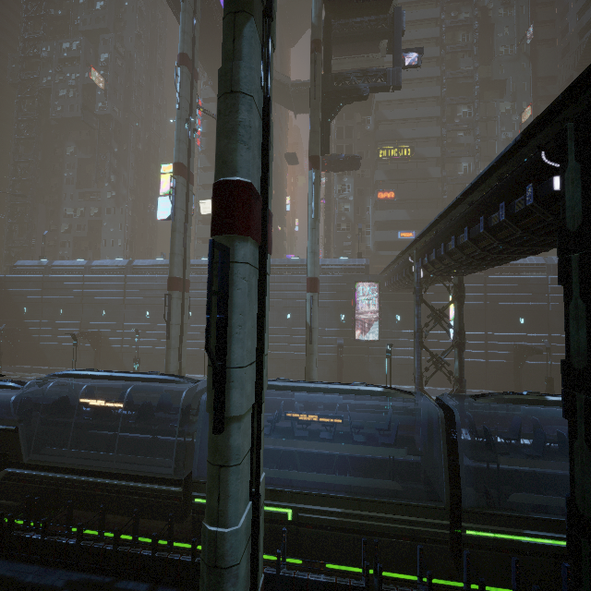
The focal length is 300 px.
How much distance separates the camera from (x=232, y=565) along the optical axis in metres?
5.41

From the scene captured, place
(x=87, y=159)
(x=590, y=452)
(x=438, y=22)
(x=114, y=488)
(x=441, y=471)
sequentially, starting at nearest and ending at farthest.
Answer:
1. (x=590, y=452)
2. (x=441, y=471)
3. (x=114, y=488)
4. (x=438, y=22)
5. (x=87, y=159)

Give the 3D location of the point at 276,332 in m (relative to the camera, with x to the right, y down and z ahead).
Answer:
(-2.19, 4.32, 34.12)

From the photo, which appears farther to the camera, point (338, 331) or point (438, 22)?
point (438, 22)

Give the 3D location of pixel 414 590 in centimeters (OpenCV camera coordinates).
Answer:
(299, 743, 744)

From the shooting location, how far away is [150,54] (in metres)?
62.2

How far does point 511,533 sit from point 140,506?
450 inches

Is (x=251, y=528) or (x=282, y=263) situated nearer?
(x=251, y=528)

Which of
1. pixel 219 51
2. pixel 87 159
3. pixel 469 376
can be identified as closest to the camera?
pixel 469 376

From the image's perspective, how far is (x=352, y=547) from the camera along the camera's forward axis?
29.6ft

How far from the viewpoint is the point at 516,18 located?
44.6 m

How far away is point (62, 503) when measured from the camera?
10.5m

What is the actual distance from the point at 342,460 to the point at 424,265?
1228cm

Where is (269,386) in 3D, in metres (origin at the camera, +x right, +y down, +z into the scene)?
(-0.95, 3.28, 10.66)

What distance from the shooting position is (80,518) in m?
11.3

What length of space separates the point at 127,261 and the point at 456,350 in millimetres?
38310

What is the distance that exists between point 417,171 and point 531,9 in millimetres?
34103

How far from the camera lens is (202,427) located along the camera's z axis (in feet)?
33.4

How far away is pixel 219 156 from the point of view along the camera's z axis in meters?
5.91

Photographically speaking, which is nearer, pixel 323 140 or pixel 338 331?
pixel 323 140

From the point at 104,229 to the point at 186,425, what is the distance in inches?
2180

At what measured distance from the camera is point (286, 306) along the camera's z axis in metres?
34.2

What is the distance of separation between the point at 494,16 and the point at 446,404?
2494 inches
